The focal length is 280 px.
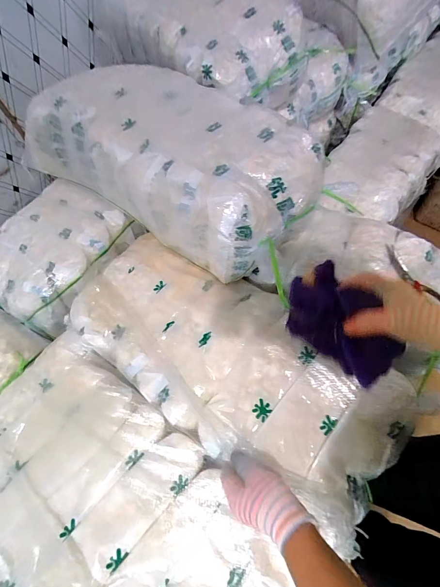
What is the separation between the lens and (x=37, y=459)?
0.441 metres

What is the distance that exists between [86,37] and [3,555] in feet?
4.457

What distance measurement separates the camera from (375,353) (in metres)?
0.339

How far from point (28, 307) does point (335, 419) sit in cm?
62.7

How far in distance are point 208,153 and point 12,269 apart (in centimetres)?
50.0

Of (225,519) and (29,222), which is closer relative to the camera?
(225,519)

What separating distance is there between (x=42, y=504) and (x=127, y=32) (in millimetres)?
1073

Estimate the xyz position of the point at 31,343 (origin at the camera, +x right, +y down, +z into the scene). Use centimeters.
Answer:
(-39.0, 10.4, 58.1)

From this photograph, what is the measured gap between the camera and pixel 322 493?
0.401 m

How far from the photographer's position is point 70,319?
54.0cm

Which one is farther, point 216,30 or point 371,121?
point 371,121

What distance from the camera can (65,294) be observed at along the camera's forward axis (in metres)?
0.616

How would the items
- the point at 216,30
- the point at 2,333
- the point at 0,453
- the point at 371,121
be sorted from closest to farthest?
1. the point at 0,453
2. the point at 2,333
3. the point at 216,30
4. the point at 371,121

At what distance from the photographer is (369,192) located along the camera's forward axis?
85.4 centimetres

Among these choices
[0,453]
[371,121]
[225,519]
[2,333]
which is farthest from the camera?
[371,121]

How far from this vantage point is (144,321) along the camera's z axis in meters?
0.513

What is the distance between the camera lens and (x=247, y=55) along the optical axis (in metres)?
0.650

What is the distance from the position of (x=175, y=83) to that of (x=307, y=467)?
0.695m

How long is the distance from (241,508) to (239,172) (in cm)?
46.2

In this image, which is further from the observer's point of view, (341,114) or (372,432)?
(341,114)

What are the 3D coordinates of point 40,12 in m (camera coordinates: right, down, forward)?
(-0.534, -0.836, 0.839)

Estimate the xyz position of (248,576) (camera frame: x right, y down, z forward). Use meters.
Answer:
(0.038, 0.377, 0.375)

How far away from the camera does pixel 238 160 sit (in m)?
0.454
